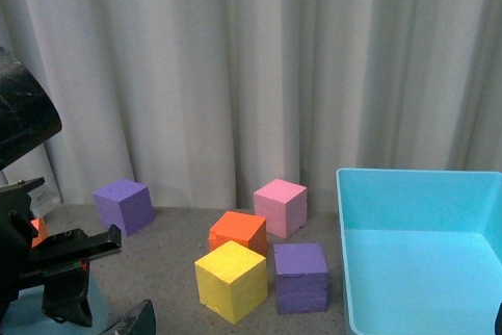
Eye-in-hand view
Suppose you drive the end effector forward by 10 centimetres. Would you still come up short of the blue block seen at (49, 333)? Reply YES or NO. -> YES
Distance and direction, both horizontal and vertical, from the gripper's aim to the blue block seen at (49, 333) in centimetres? Answer in a sentence. -> To point right at the blue block seen at (49, 333), I need to shift 18.0 centimetres to the left and 15.4 centimetres down.
